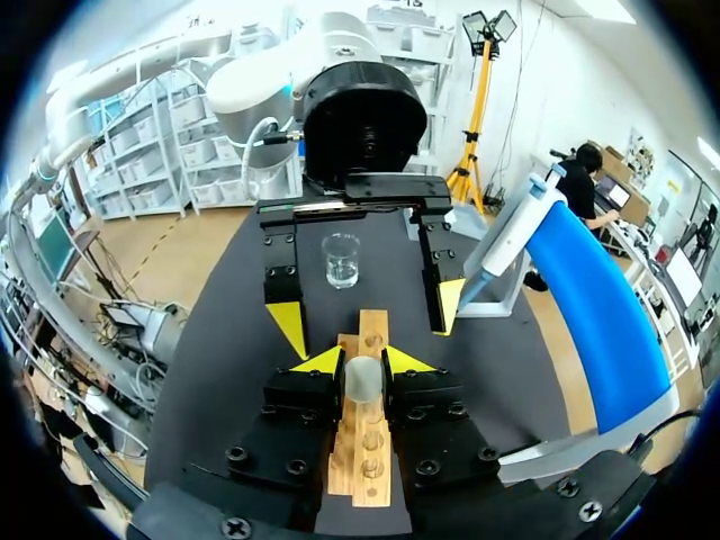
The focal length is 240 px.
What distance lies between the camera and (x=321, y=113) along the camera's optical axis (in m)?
0.094

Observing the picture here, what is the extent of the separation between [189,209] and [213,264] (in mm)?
1195

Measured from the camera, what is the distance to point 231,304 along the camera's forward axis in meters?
0.396

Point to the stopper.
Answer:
(362, 384)

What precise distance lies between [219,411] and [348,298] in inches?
11.63

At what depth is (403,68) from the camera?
118.8 cm

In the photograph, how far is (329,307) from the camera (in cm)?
40.6

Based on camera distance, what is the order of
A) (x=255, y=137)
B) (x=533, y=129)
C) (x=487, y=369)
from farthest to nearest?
(x=533, y=129)
(x=487, y=369)
(x=255, y=137)

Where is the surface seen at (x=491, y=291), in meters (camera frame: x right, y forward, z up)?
(0.261, 0.440, -0.061)

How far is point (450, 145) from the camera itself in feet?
6.512

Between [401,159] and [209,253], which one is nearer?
[401,159]

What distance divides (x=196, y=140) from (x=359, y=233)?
228.2cm

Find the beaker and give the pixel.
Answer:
(340,262)

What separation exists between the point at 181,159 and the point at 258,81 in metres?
2.269

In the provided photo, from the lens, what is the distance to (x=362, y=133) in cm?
11.0

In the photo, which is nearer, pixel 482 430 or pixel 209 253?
pixel 482 430

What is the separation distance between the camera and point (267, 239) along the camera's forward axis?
0.140 m

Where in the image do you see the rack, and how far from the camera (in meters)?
(362, 456), 0.172 meters

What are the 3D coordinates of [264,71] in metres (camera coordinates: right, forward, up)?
(-0.104, 0.170, 0.199)

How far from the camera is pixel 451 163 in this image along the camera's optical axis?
83.37 inches
